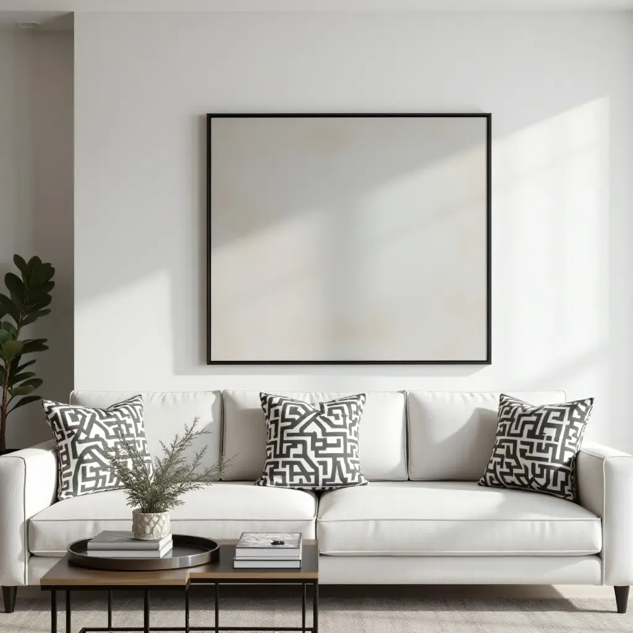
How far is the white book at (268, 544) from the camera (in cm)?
227.9
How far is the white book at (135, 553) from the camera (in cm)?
227.3
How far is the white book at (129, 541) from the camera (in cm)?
229.5
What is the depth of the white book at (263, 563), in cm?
226.4
